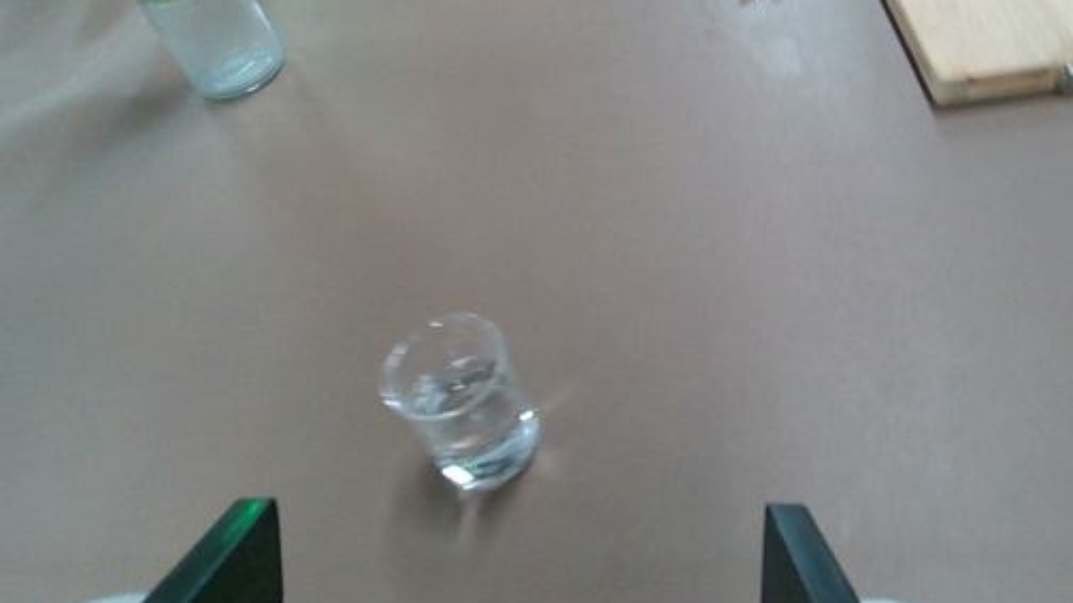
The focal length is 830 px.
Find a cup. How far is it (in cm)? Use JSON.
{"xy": [448, 378], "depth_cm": 36.3}
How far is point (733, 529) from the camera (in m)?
0.305
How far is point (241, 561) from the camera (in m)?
0.131
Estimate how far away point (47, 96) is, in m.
0.666
